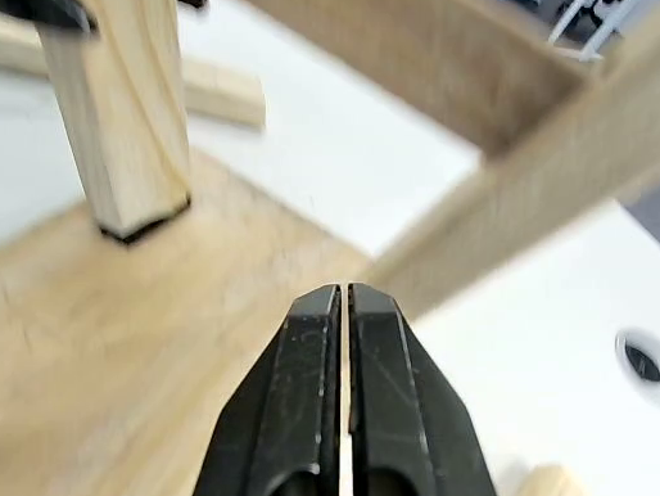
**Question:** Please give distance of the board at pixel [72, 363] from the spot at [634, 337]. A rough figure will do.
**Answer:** My estimate is 0.31 meters.

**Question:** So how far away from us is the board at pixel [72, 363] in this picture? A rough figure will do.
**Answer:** 0.14 meters, roughly.

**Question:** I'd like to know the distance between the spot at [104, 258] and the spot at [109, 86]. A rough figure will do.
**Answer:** I'd say 0.07 meters.

